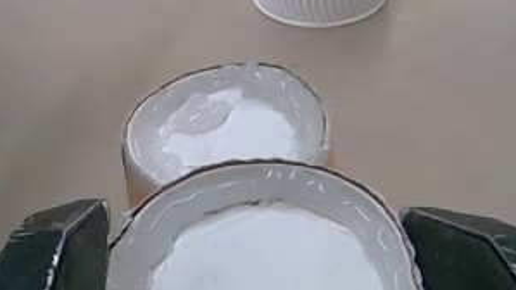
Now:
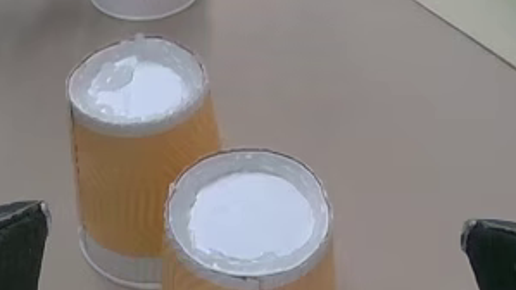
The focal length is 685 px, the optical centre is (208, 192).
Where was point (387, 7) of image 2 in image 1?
out of view
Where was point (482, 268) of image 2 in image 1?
on the gripper
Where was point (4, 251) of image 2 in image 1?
on the gripper
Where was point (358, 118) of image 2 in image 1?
out of view
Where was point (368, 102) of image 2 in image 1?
out of view
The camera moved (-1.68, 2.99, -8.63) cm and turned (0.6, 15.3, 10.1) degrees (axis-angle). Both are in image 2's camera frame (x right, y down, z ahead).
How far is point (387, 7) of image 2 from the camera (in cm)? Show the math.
Match in image 1: out of view, so can't triangulate
Depth by eye ≈ 43.7 cm
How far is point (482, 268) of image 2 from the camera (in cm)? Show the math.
Match in image 1: it moves with the camera, so can't triangulate
Depth by eye ≈ 9.6 cm
